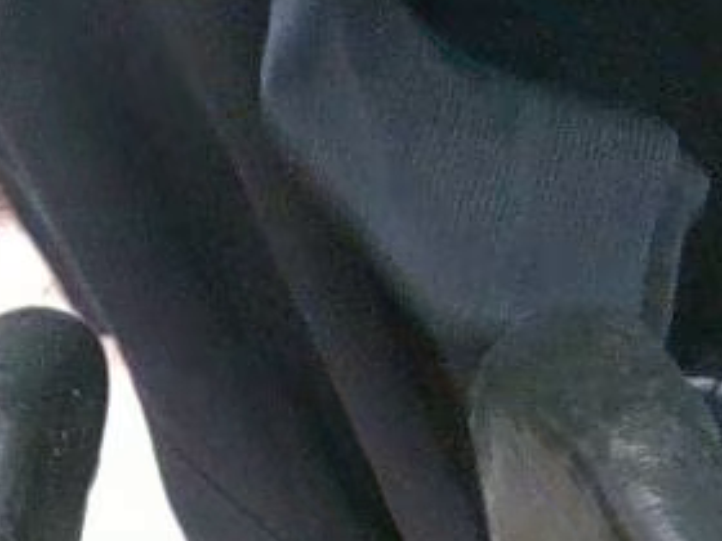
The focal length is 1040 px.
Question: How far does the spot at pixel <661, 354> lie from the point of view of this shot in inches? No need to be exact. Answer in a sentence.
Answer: The spot at pixel <661, 354> has a depth from the camera of 4 in.

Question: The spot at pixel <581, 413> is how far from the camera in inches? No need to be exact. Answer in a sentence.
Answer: The z-distance from the camera to the spot at pixel <581, 413> is 3 in.

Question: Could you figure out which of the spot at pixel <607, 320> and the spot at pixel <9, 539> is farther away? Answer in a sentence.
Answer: Of the spot at pixel <607, 320> and the spot at pixel <9, 539>, the more remote from the camera is the spot at pixel <607, 320>.

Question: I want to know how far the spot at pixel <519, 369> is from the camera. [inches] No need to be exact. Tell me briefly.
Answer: The spot at pixel <519, 369> sits 4 in from the camera.

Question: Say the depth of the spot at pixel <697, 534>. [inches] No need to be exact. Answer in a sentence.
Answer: From the lens, the spot at pixel <697, 534> is about 3 in away.

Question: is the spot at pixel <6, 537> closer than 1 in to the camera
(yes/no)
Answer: No

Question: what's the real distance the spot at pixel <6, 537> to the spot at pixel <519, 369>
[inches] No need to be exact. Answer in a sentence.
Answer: The distance separating the spot at pixel <6, 537> and the spot at pixel <519, 369> is roughly 2 in.

